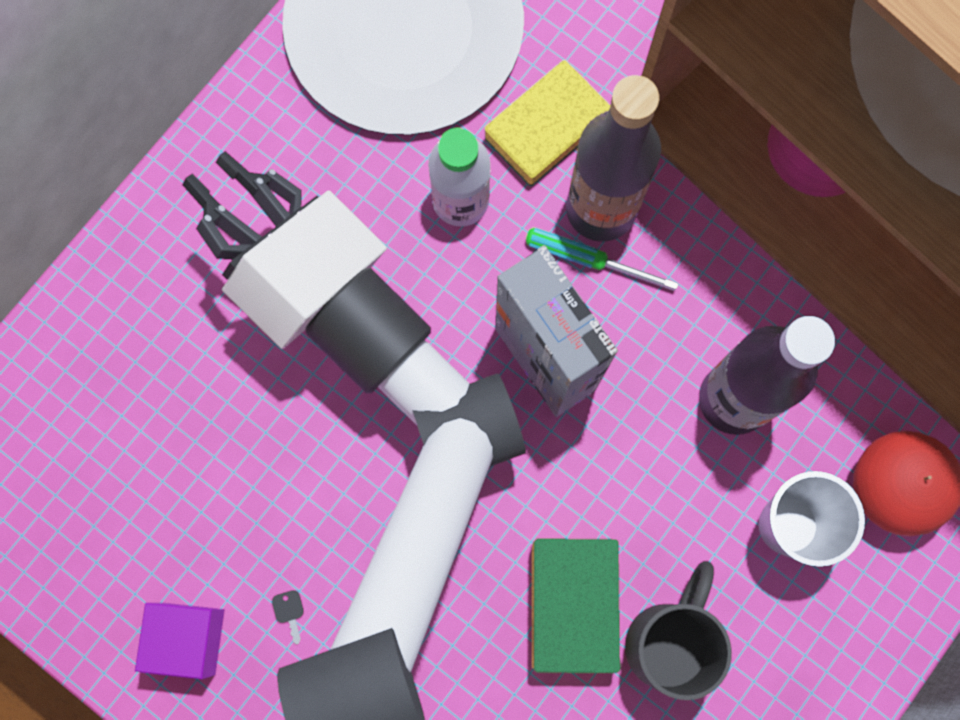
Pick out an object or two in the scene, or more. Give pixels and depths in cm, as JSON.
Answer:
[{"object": "sponge", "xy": [545, 122], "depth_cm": 101.2}, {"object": "bottle", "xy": [615, 163], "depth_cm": 86.2}]

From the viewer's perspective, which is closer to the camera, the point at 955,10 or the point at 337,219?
the point at 955,10

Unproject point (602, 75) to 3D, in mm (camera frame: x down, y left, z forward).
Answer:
(-244, -105, 1047)

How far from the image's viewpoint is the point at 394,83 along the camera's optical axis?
1.042m

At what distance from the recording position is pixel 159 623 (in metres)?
0.912

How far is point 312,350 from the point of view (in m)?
1.002

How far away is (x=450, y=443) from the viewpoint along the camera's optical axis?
865mm

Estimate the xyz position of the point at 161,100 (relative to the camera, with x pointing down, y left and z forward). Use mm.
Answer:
(-274, 336, 1289)

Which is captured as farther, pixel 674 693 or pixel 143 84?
pixel 143 84

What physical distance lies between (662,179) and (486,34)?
19.5 cm

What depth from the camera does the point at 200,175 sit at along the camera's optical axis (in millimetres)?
1031

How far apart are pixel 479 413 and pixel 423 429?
0.139 ft

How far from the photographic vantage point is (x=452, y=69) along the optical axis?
3.426 ft

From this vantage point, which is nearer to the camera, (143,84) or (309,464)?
(309,464)

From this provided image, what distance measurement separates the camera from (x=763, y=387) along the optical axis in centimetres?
83.5

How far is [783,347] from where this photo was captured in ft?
2.545

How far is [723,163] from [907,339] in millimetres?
208

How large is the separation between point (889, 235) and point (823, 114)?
21.7 cm
